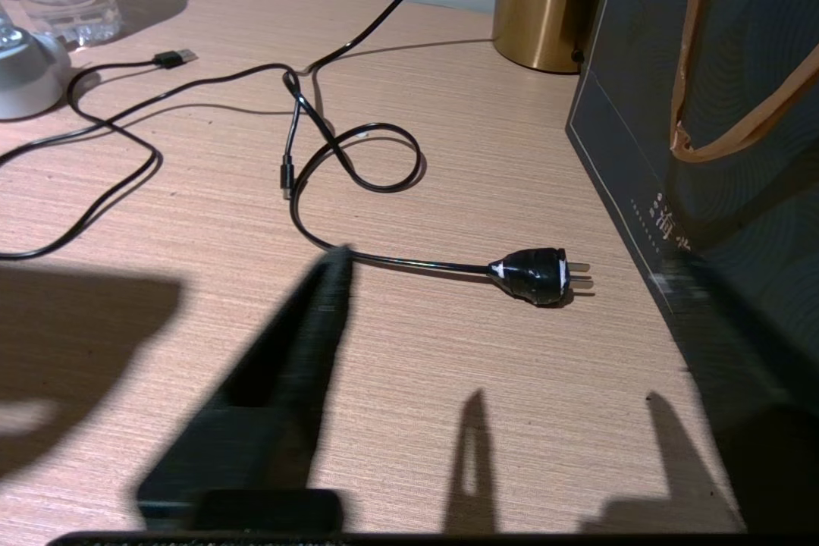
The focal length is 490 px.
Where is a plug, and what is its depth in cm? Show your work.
Position in the image: (530, 274)
Endpoints: (538, 249), (542, 305)
Apparent size = √((542 − 538)² + (305 − 249)²) = 56 px
Physical size ≈ 3.2 cm
Depth = focal length × physical size / apparent size = 490 × 3.2 / 56 = 28.0 cm
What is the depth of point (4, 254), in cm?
27.4
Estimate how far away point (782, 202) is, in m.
0.196
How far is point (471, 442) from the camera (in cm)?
23.0
